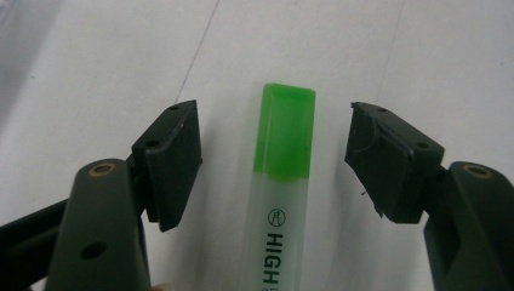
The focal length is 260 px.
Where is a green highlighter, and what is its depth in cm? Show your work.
Location: (281, 200)
Opposite edges: (251, 186), (307, 192)
Size in pixels = √((307 − 251)² + (192 − 186)²) = 56 px
True size ≈ 2.3 cm
Depth = focal length × true size / size in pixels = 260 × 2.3 / 56 = 10.7 cm
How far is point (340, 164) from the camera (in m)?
0.122
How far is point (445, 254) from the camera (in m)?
0.067
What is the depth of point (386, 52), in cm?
13.4
